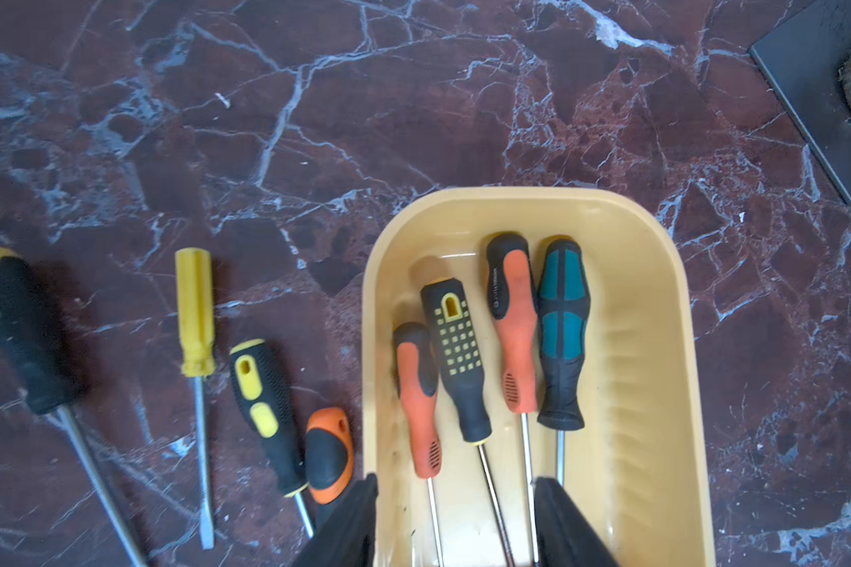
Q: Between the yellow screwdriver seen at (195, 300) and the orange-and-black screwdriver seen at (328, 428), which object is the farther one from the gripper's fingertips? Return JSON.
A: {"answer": "yellow screwdriver"}
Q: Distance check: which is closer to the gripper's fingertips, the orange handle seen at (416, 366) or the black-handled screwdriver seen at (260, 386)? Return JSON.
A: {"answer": "orange handle"}
